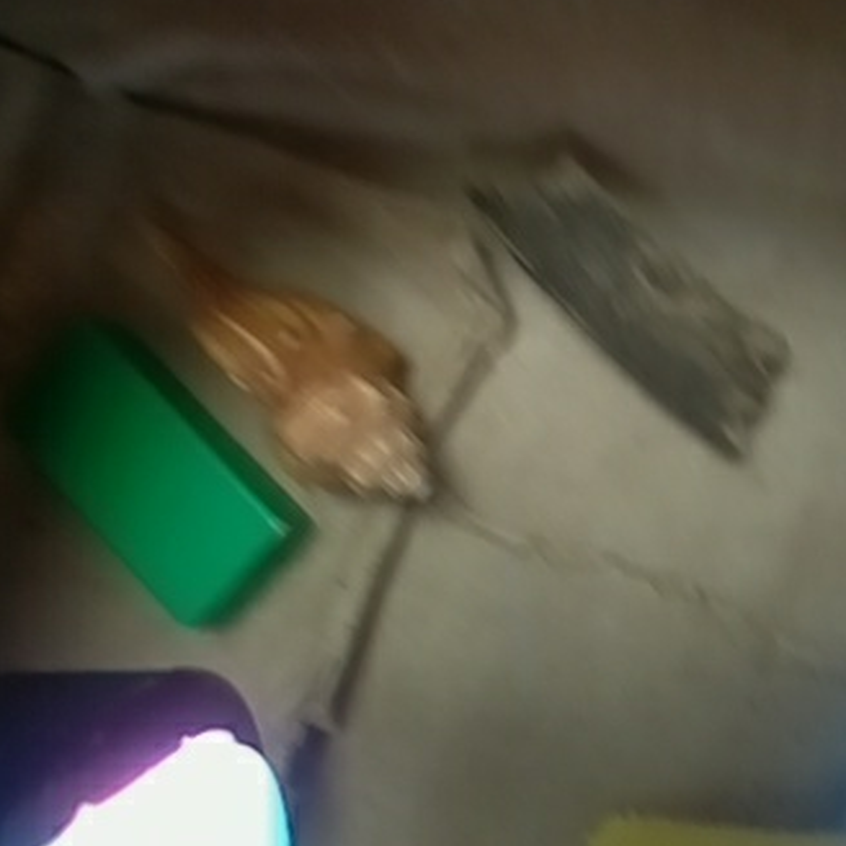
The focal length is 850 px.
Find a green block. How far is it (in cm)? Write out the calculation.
Position in the image: (194, 517)
Edge pixels: (45, 362), (258, 584)
Size in pixels = sqrt((258 - 45)**2 + (584 - 362)**2) = 308 px
Real size ~ 6.3 cm
Distance from the camera = focal length * real size / size in pixels = 850 * 6.3 / 308 = 17.4 cm
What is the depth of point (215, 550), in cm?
16.2
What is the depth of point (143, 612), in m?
0.177
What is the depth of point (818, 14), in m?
0.120
